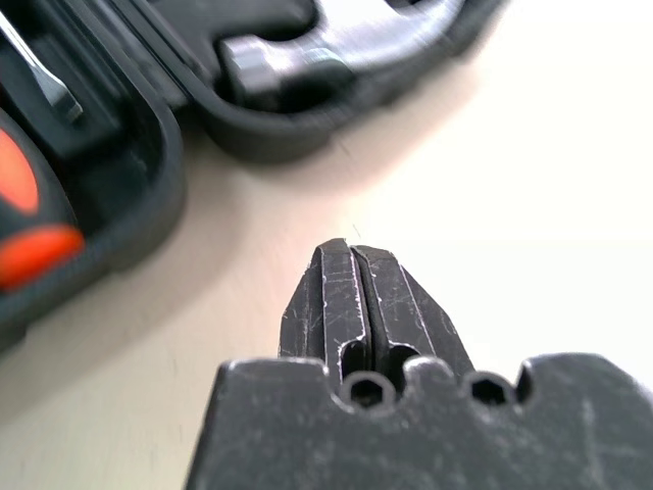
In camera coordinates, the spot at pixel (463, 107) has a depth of 166 millimetres.
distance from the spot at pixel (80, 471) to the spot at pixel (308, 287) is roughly 83 millimetres
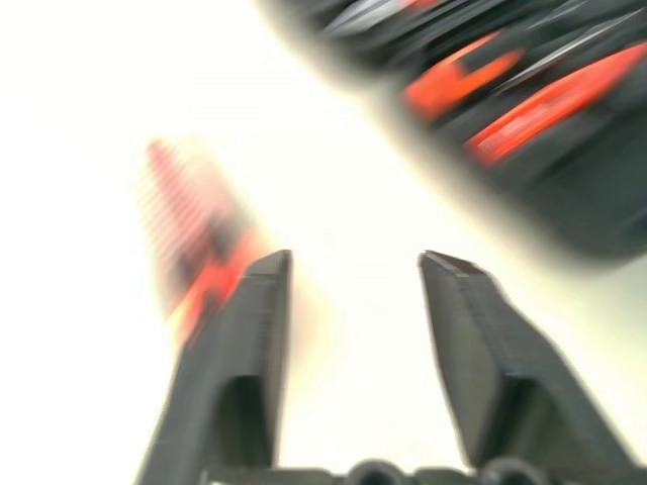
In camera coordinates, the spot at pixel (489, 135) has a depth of 174 millimetres.
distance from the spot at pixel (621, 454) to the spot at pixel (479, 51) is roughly 193 millimetres
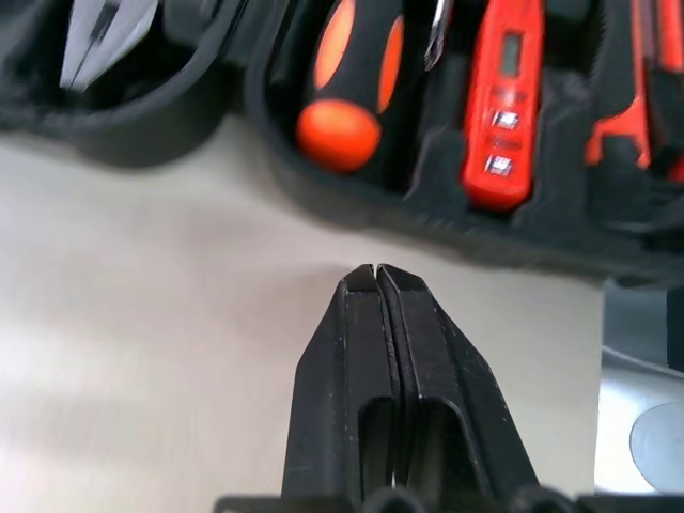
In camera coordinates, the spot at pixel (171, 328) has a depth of 107 millimetres.
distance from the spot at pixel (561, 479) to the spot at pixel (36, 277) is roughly 143 millimetres
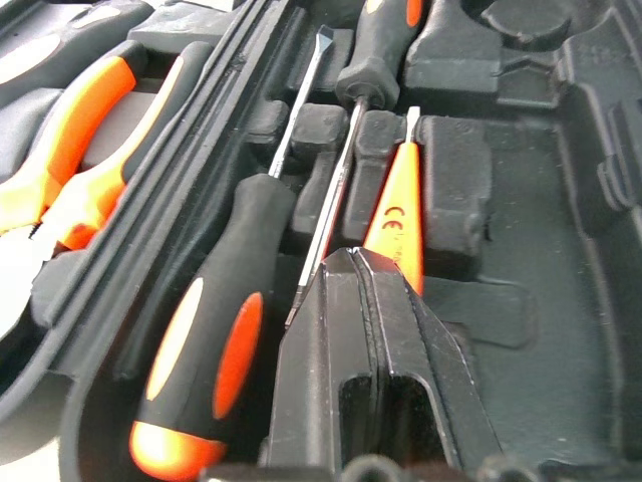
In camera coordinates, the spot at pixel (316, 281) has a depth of 77 millimetres.
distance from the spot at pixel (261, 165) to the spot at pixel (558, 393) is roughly 112 millimetres
